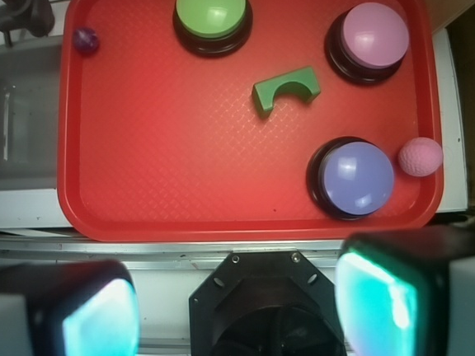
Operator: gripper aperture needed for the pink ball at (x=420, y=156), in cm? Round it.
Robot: Probably around 4 centimeters.
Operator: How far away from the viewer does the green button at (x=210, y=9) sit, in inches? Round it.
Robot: About 10 inches.
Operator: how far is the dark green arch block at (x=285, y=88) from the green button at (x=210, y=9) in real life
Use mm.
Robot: Estimated: 107 millimeters.
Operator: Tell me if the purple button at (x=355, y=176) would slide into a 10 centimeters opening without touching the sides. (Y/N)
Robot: Y
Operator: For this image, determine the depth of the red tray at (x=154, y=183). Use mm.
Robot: The camera is 287 millimeters from the red tray at (x=154, y=183).
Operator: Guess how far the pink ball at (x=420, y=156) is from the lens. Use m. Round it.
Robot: Approximately 0.26 meters.
